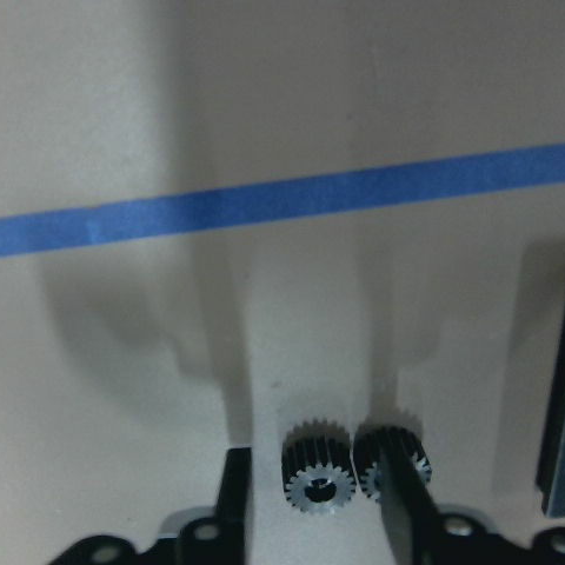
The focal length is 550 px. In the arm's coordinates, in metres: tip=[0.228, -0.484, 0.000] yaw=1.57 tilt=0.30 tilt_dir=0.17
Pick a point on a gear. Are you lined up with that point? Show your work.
Gear: pixel (319, 476)
Where the gripper would land: (316, 480)
Offset right in the picture ≈ 0.001 m
Offset up in the picture ≈ 0.004 m
Picture right, in the arm's axes = (cos(yaw), sin(yaw)) = (cos(1.57), sin(1.57)) = (0.001, 1.000)
Picture up, in the arm's axes = (-sin(yaw), cos(yaw)) = (-1.000, 0.001)
Move = offset right · picture right + offset up · picture up = 0.001 · (0.001, 1.000) + 0.004 · (-1.000, 0.001) = (-0.004, 0.001) m
Target = tip + move = (0.228, -0.484) + (-0.004, 0.001) = (0.224, -0.483) m
Length of the move = √((-0.004)² + 0.001²) = 0.004 m
Lined up (within 0.02 m)? 0.004 < 0.02, so yes
